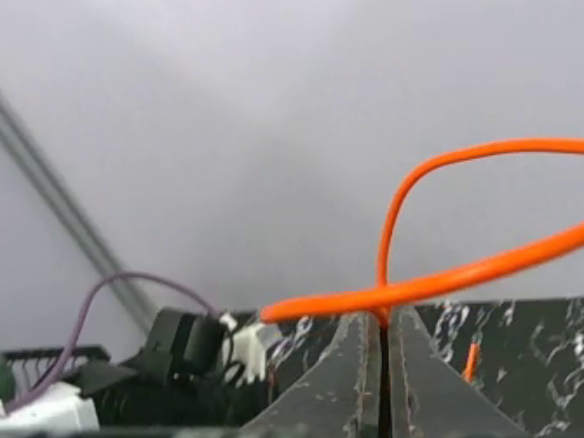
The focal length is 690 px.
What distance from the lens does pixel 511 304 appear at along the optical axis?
900 millimetres

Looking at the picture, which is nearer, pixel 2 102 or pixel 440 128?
pixel 440 128

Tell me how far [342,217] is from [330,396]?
2.742 ft

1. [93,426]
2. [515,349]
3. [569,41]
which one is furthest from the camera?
[515,349]

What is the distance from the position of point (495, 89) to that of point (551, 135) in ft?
0.268

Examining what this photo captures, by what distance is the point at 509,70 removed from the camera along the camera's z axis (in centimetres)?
70.0

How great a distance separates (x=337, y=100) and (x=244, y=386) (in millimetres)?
340

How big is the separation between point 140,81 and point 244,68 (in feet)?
0.504

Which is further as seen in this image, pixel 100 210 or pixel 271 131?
pixel 100 210

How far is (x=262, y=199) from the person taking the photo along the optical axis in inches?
37.75

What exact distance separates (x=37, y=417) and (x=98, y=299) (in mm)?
596

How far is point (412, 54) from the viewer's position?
73.2 cm

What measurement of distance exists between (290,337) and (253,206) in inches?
8.31

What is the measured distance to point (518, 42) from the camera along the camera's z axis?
2.218 ft

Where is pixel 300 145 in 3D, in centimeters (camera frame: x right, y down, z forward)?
(1.3, -9.2, 87.2)

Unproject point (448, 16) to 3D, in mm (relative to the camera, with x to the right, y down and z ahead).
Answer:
(161, -208, 688)

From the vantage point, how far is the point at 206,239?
105.9cm

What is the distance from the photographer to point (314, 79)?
79.9 cm

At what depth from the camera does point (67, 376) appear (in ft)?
2.096

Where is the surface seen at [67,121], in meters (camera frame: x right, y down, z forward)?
(-0.307, -0.135, 0.998)

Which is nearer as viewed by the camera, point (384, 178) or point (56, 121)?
point (384, 178)

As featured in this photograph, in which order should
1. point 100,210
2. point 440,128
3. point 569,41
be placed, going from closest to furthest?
point 569,41, point 440,128, point 100,210

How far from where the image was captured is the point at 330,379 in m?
0.100
